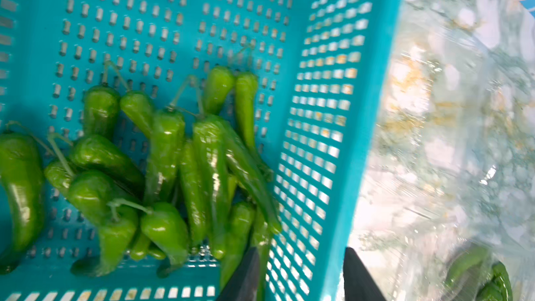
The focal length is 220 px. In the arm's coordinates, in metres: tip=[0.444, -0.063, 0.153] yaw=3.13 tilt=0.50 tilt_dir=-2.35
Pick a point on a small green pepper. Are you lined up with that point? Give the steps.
Small green pepper: at (243, 211)
Going straight down, the gripper lands at: (253, 186)
Error right in the image ≈ -0.008 m
Error up in the image ≈ -0.023 m
Image right, in the arm's axes = (cos(yaw), sin(yaw)) = (cos(3.13), sin(3.13)) = (-1.000, 0.012)
Image up, in the arm's axes = (-sin(yaw), cos(yaw)) = (-0.012, -1.000)
Move = error right · image right + error up · image up = -0.008 · (-1.000, 0.012) + (-0.023) · (-0.012, -1.000) = (0.008, 0.023) m
New position = tip + move = (0.444, -0.063) + (0.008, 0.023) = (0.452, -0.040) m
Length of the move = √(0.008² + 0.023²) = 0.024 m
Lined up (within 0.02 m)? 0.024 ≥ 0.02, so no
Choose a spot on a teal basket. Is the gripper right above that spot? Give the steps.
Teal basket: at (161, 9)
Going straight down, the gripper lands at: (253, 186)
Error right in the image ≈ -0.067 m
Error up in the image ≈ 0.137 m
Image right, in the arm's axes = (cos(yaw), sin(yaw)) = (cos(3.13), sin(3.13)) = (-1.000, 0.012)
Image up, in the arm's axes = (-sin(yaw), cos(yaw)) = (-0.012, -1.000)
Move = error right · image right + error up · image up = -0.067 · (-1.000, 0.012) + 0.137 · (-0.012, -1.000) = (0.065, -0.138) m
New position = tip + move = (0.444, -0.063) + (0.065, -0.138) = (0.509, -0.201) m
Length of the move = √(0.065² + (-0.138)²) = 0.153 m
Lined up (within 0.02 m)? 0.153 ≥ 0.02, so no
